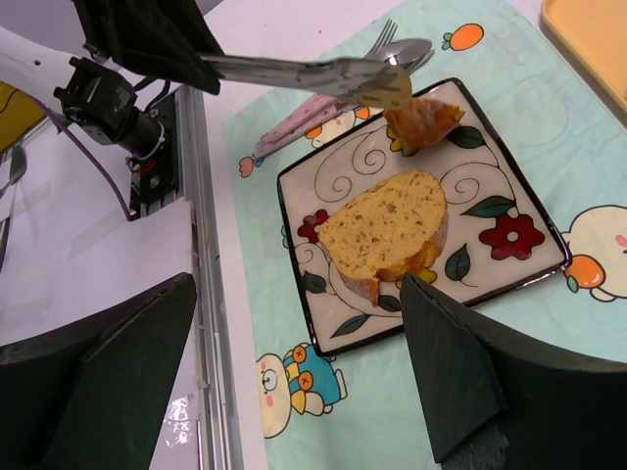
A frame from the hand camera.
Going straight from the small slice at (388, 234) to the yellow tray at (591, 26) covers 10 in.
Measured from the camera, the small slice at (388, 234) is 13 in away.
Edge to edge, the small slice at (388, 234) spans 4 in.
